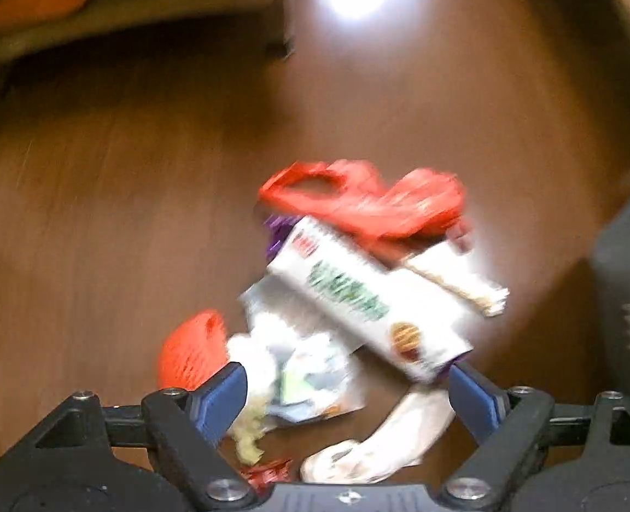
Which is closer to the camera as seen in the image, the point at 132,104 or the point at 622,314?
the point at 622,314

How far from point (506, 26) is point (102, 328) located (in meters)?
0.732

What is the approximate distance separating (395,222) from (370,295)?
0.068 m

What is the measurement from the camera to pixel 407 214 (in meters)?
0.341

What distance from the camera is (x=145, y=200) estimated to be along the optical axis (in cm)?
42.0

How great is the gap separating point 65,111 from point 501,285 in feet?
1.964

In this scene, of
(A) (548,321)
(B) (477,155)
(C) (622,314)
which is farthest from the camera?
(B) (477,155)

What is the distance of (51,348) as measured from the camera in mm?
359

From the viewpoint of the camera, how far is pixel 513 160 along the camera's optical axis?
0.453 m

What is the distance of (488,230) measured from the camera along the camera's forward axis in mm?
415

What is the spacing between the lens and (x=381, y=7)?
1.829 ft

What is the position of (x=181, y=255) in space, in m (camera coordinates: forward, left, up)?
(0.398, 0.134, 0.002)

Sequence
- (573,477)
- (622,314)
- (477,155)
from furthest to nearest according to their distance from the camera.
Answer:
(477,155), (622,314), (573,477)

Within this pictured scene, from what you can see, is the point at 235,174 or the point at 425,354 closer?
the point at 425,354

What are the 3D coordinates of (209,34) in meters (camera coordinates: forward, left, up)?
(0.521, 0.159, 0.322)

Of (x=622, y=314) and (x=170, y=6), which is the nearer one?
(x=622, y=314)

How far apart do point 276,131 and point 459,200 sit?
0.722 feet

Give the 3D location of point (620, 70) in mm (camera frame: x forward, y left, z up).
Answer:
(550, -562, 361)

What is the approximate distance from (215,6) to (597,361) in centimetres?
61.3

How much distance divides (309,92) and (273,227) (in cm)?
23.8

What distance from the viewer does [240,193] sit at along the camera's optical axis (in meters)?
0.424

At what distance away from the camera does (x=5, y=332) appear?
14.29 inches

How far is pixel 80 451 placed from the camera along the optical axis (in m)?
0.063
